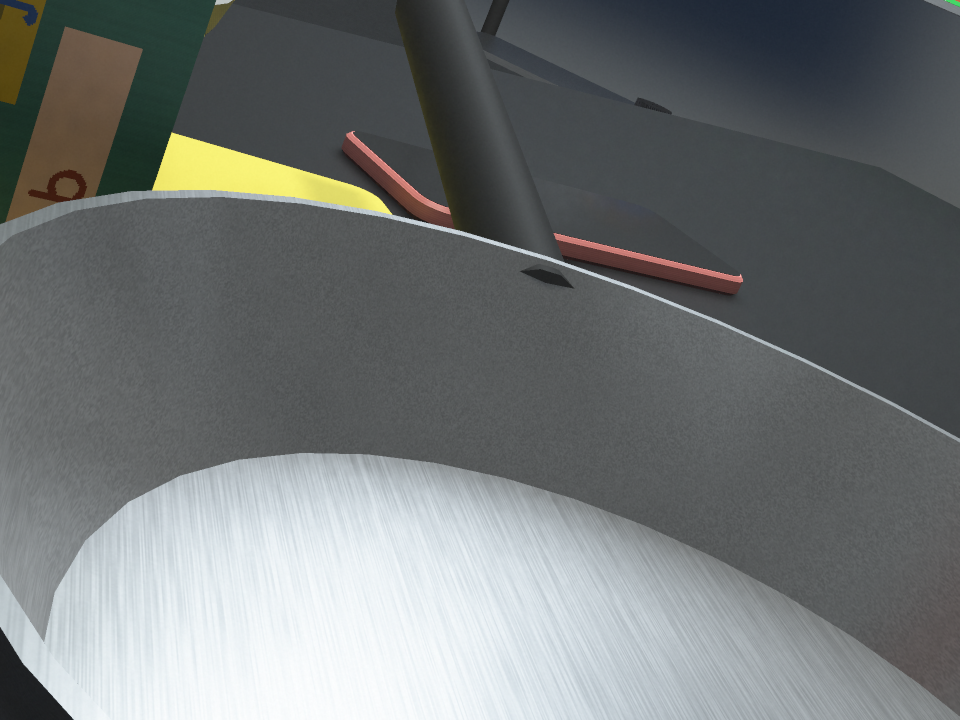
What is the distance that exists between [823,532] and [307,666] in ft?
0.452

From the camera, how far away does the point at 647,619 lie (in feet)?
0.901

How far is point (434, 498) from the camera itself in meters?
0.286

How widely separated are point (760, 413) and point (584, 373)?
4.0 centimetres

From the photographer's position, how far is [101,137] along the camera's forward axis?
0.900ft

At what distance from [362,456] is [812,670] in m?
0.096

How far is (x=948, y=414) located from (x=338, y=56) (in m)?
0.338

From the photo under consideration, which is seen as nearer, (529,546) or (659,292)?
(529,546)

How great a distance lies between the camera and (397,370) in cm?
29.7

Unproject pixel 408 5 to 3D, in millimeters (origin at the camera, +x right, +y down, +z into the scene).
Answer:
(-21, -106, 443)

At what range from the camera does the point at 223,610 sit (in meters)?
0.221

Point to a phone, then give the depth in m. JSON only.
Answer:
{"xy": [568, 212], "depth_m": 0.555}

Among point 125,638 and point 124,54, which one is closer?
point 125,638

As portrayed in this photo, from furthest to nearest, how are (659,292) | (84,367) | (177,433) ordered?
1. (659,292)
2. (177,433)
3. (84,367)

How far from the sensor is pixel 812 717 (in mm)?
265

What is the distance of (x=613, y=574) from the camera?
287 mm

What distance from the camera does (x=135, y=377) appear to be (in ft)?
0.797

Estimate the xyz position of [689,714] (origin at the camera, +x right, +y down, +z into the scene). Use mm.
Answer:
(35, 59, 248)
